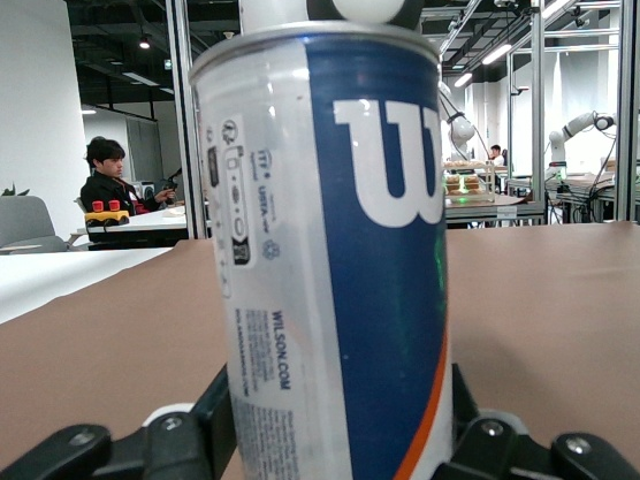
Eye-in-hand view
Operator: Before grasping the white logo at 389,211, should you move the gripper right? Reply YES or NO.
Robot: YES
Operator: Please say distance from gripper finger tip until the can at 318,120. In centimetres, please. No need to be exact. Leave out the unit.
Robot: 11
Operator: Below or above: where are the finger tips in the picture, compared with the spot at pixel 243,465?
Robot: above
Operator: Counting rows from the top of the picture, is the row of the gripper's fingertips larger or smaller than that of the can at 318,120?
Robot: larger
